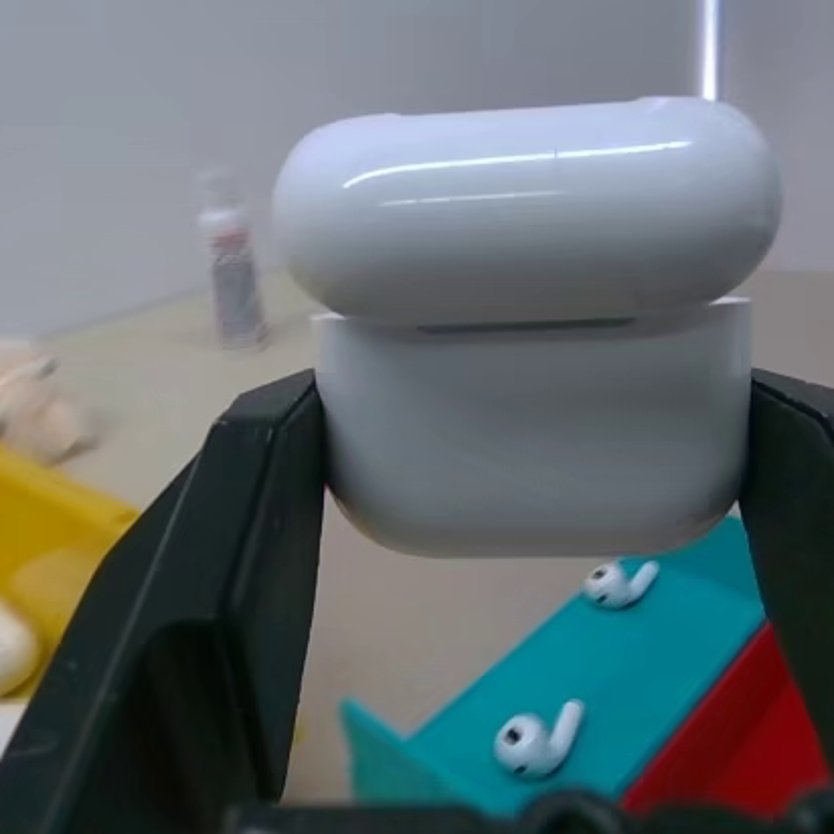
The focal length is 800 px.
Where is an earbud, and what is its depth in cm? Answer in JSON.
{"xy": [527, 752], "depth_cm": 21.3}
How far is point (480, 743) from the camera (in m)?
0.224
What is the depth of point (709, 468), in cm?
8.6
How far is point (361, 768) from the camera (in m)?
0.209
